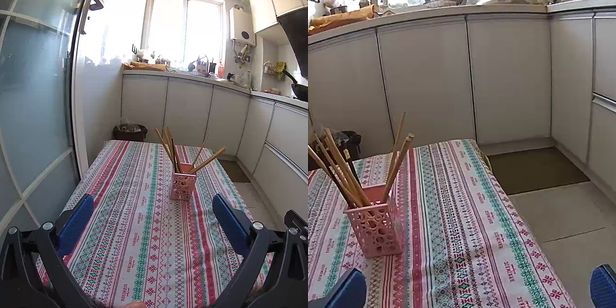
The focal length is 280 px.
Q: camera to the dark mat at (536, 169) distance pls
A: 131.4 centimetres
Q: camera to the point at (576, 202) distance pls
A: 103.8 centimetres
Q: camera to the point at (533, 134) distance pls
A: 145.8 centimetres
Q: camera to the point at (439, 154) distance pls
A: 78.8 centimetres
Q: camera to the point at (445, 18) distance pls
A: 116.9 centimetres
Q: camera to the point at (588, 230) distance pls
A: 88.5 centimetres
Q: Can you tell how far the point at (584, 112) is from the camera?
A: 108.2 centimetres
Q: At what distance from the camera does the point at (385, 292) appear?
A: 36.6 centimetres
